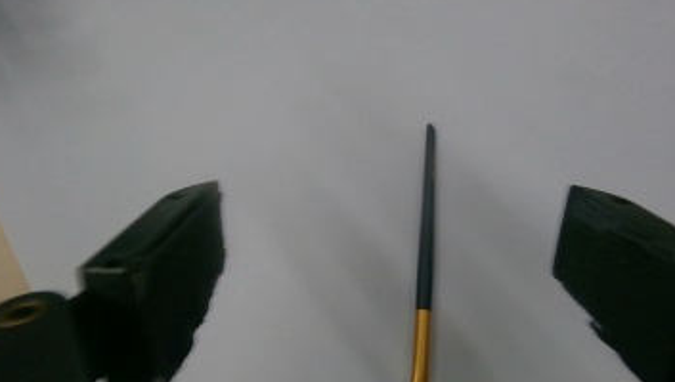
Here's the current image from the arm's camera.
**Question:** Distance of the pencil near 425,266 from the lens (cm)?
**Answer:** 21.4 centimeters from the camera.

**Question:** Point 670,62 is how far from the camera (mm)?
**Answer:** I'd estimate 255 millimeters.

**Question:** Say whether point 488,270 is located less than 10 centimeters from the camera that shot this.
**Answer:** no

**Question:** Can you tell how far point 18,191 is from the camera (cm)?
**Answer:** The depth is 26.0 centimeters.

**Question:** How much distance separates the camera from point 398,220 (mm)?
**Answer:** 229 millimeters, roughly.

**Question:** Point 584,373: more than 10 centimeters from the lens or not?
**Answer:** yes

